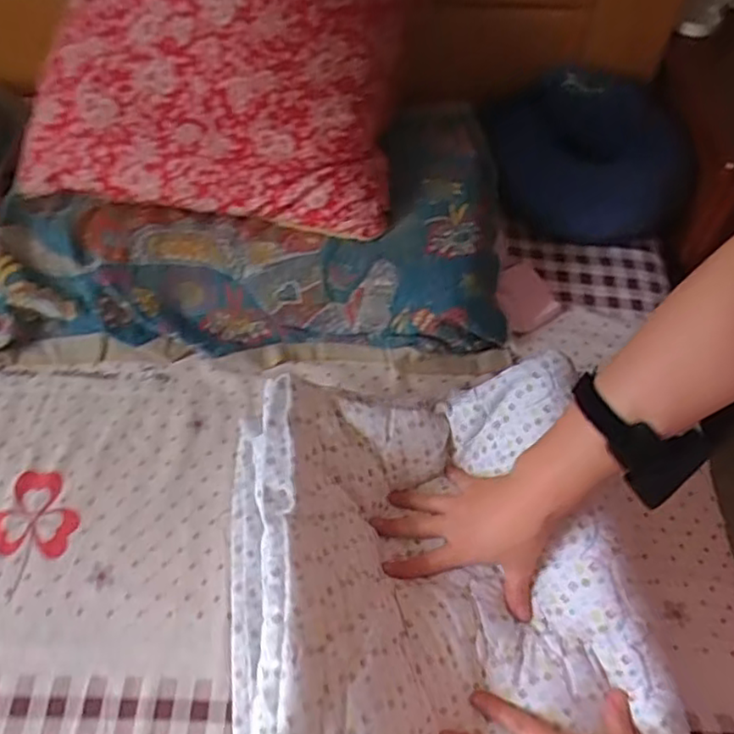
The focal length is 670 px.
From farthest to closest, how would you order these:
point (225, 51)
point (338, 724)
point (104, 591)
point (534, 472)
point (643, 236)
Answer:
point (643, 236), point (225, 51), point (104, 591), point (534, 472), point (338, 724)

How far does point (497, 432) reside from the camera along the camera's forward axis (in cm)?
66.4

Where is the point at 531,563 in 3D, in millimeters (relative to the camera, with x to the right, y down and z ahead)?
(145, 173, 588)

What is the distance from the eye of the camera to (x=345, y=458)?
652 millimetres

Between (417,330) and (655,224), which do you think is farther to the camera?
(655,224)

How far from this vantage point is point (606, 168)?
95.6 centimetres

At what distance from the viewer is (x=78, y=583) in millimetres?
649

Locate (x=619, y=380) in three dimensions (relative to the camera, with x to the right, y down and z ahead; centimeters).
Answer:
(19.0, 1.1, 50.3)

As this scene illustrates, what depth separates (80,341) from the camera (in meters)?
0.809

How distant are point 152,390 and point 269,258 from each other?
0.689ft

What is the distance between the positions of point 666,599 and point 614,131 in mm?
649

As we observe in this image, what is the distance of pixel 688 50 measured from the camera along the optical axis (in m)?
0.956

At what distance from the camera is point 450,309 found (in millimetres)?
782

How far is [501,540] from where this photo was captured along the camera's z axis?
0.571 metres

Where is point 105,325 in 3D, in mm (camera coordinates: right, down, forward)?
(-313, -49, 799)

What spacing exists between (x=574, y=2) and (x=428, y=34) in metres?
0.226

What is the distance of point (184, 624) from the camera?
0.634 m

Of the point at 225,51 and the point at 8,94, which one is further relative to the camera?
the point at 8,94

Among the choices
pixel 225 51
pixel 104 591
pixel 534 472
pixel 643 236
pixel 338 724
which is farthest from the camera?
pixel 643 236

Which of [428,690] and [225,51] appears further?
[225,51]

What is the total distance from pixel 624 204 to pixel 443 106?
0.292 metres

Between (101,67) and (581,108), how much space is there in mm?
650

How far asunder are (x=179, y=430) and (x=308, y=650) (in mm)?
336
